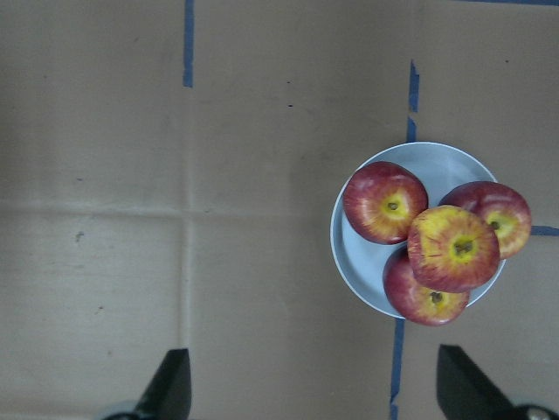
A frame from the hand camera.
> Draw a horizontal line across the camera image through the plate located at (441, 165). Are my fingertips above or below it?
In the camera image, the fingertips are below the plate located at (441, 165).
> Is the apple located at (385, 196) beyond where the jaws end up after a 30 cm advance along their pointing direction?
No
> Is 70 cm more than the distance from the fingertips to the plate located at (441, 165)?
Yes
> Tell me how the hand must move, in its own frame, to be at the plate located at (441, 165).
The fingertips will meet the plate located at (441, 165) after a gripper-frame move of 0.154 m to the right, 0.077 m up and 0.276 m forward.
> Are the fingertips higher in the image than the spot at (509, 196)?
No.
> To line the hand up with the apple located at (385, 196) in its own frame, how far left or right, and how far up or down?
Move the gripper 0.080 m to the right and 0.050 m up.
